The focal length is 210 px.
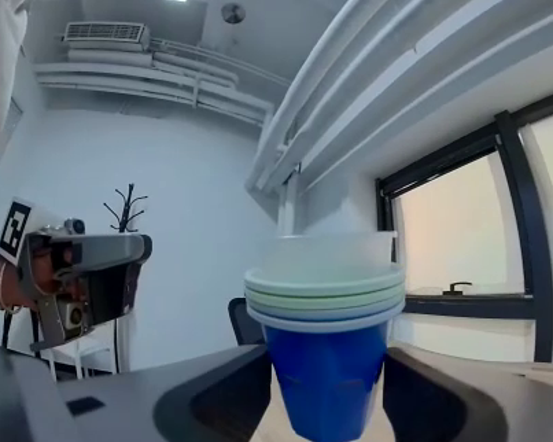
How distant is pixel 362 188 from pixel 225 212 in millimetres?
1359

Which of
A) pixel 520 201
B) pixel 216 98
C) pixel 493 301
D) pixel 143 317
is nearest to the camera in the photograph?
pixel 520 201

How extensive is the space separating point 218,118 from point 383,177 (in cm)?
199.2

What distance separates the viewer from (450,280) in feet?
2.627

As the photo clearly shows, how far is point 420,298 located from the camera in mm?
913

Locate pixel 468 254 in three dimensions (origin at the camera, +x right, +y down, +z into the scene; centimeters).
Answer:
(94.9, 15.2, 73.2)

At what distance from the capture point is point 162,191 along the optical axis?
1.970 meters

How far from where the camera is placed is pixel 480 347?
1.740ft

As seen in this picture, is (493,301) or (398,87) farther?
(398,87)

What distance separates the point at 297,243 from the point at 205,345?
2.111 m

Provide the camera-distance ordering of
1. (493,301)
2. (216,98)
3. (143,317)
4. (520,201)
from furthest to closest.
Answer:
(216,98)
(143,317)
(493,301)
(520,201)

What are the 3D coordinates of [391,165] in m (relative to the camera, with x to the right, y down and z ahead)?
(0.752, -0.394, 1.219)

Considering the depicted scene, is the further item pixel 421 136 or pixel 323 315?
pixel 421 136

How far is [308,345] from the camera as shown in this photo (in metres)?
0.063

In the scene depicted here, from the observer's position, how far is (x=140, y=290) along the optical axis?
5.499ft

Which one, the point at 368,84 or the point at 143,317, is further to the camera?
the point at 143,317

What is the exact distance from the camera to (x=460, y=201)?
2.689 feet

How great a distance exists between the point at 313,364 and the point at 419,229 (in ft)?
4.337

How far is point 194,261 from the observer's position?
189.4 centimetres

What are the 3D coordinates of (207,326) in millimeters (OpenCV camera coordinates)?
(-667, 938, 1777)

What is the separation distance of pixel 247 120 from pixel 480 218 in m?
2.285

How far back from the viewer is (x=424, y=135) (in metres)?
0.885

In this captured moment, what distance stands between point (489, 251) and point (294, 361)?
112.9 cm
